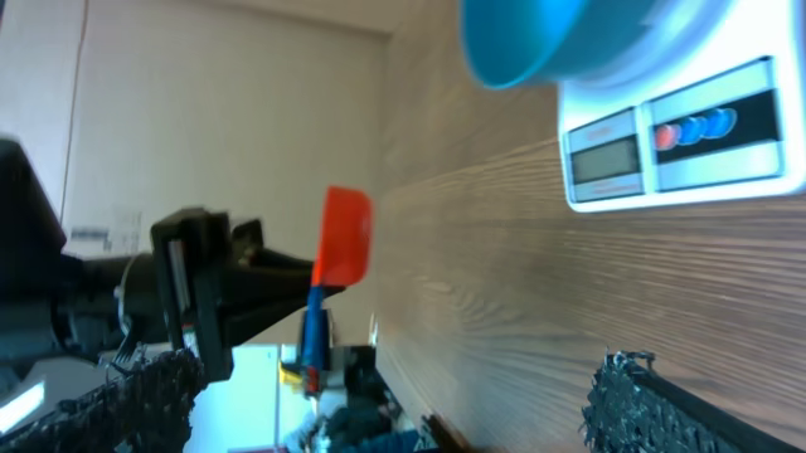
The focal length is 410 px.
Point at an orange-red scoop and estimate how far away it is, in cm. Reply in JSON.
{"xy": [343, 259], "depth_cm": 23.9}
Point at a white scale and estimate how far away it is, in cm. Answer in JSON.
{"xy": [684, 121], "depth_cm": 22.3}
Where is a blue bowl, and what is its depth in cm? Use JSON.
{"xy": [516, 38], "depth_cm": 30.7}
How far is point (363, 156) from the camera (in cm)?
102.9
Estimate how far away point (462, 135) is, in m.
0.552
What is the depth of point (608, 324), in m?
0.296
